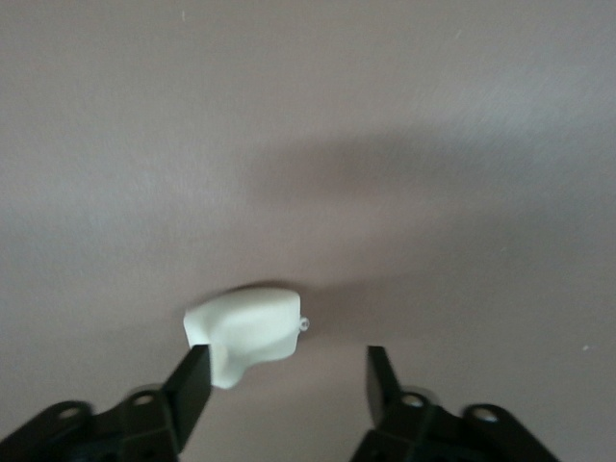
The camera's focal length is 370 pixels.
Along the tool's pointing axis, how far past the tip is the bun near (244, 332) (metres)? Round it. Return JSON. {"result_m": 0.02}
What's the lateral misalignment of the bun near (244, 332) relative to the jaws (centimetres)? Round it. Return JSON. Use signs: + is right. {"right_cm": -2}
